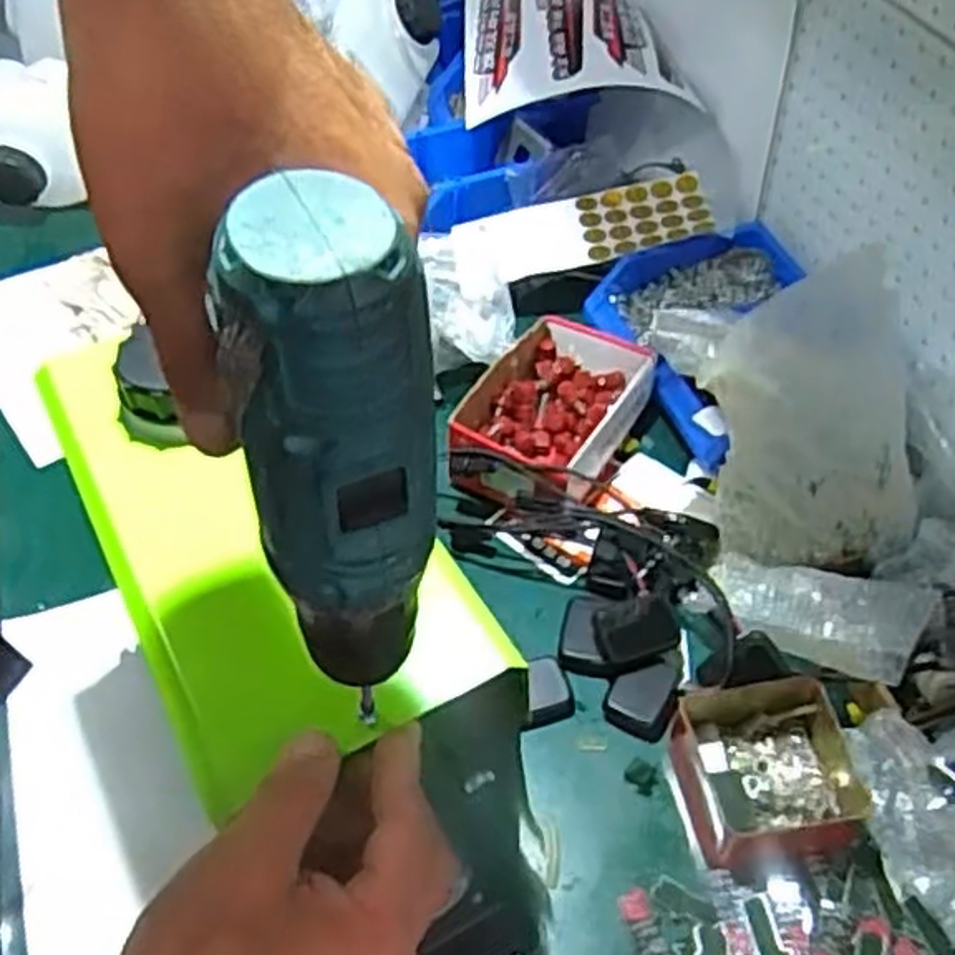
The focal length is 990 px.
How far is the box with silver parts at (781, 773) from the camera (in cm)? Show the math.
Edges: (673, 794), (868, 795)
True size: about 12.5 cm
Apparent size = sqrt((868 - 673)^2 + (795 - 794)^2) = 195 px
Depth = focal length * true size / apparent size = 990 * 12.5 / 195 = 63.5 cm
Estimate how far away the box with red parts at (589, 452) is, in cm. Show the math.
Edges: (595, 329), (493, 500)
True size: about 16.9 cm
Apparent size = sqrt((595 - 493)^2 + (500 - 329)^2) = 199 px
Depth = focal length * true size / apparent size = 990 * 16.9 / 199 = 84.1 cm
